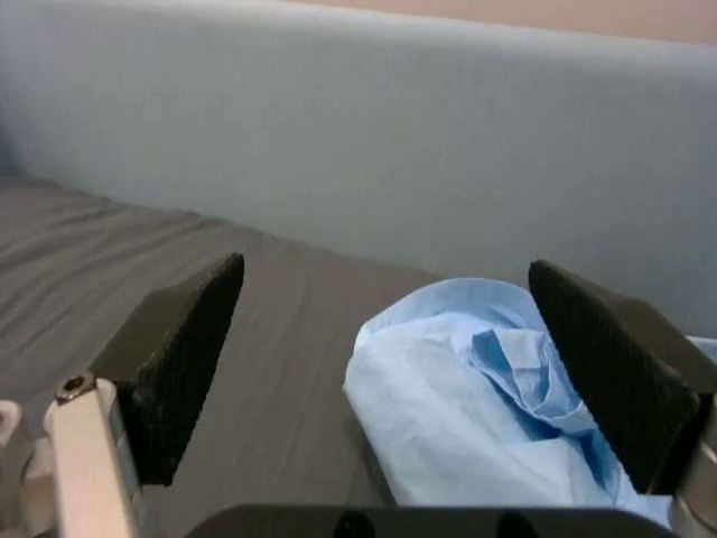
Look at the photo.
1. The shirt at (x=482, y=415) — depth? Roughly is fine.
32 cm
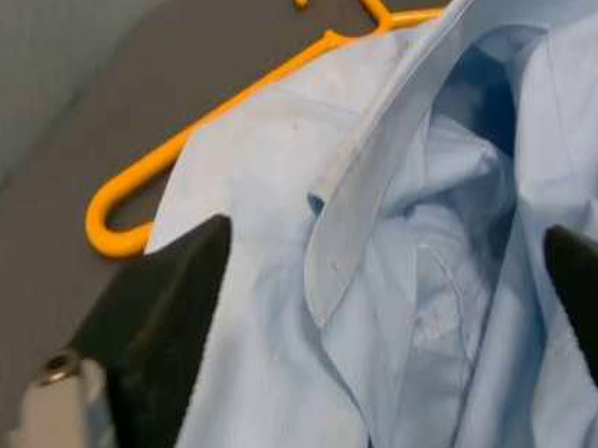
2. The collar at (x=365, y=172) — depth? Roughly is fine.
19 cm
